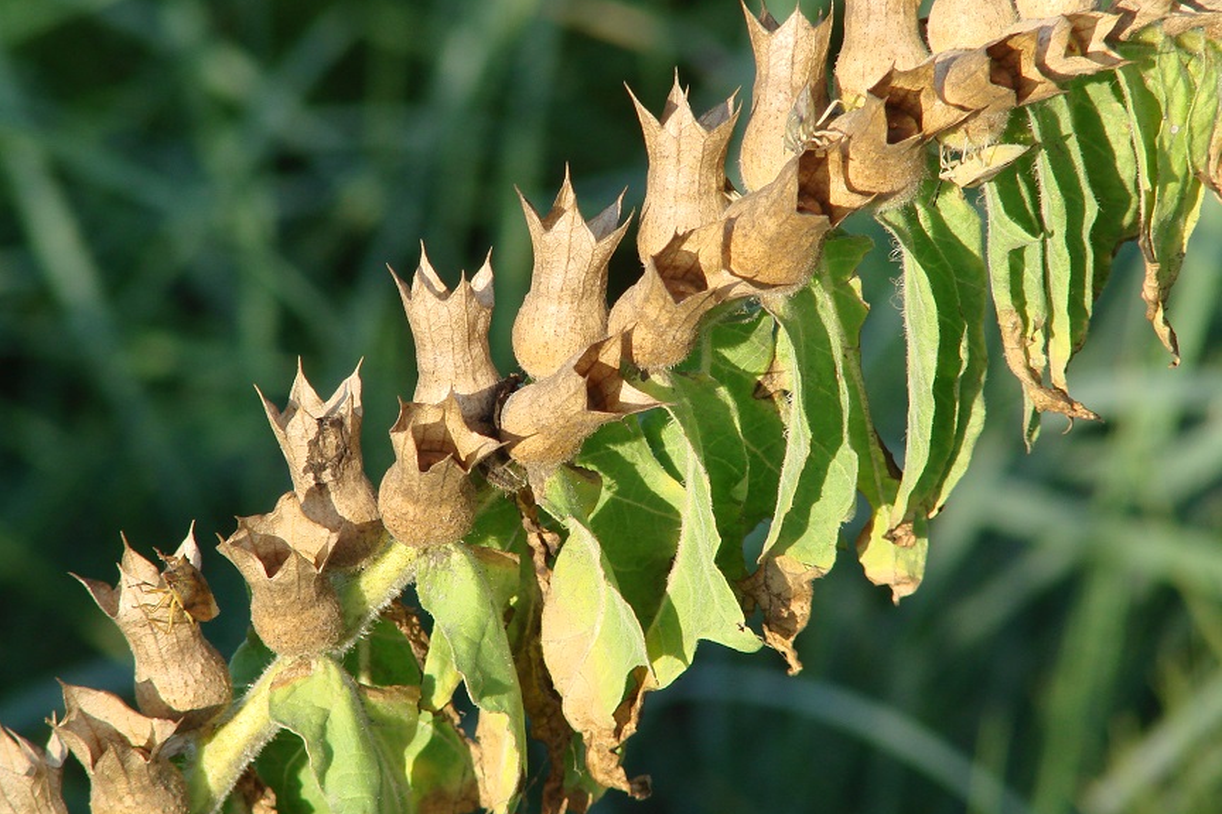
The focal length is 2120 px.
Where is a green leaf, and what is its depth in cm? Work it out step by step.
Location: (813, 440)
Endpoints: (788, 664), (843, 236)
Span in the image = sqrt((843 - 788)^2 + (664 - 236)^2) = 432 px
Real span: about 5.3 cm
Depth = focal length * real span / span in the image = 2120 * 5.3 / 432 = 26.0 cm
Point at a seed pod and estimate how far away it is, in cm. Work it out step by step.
Location: (330, 464)
Endpoints: (300, 361), (359, 564)
Span in the image = sqrt((359 - 300)^2 + (564 - 361)^2) = 211 px
Real span: about 2.5 cm
Depth = focal length * real span / span in the image = 2120 * 2.5 / 211 = 25.1 cm
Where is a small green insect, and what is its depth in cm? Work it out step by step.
Location: (979, 164)
Endpoints: (938, 175), (1027, 150)
Span in the image = sqrt((1027 - 938)^2 + (175 - 150)^2) = 92 px
Real span: about 1.1 cm
Depth = focal length * real span / span in the image = 2120 * 1.1 / 92 = 25.3 cm
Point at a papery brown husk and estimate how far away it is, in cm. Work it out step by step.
Location: (565, 281)
Endpoints: (543, 376), (567, 170)
Span in the image = sqrt((567 - 543)^2 + (376 - 170)^2) = 207 px
Real span: about 2.4 cm
Depth = focal length * real span / span in the image = 2120 * 2.4 / 207 = 24.6 cm
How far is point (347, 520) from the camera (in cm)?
25.1
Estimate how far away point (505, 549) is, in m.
0.264
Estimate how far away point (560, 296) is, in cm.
24.5
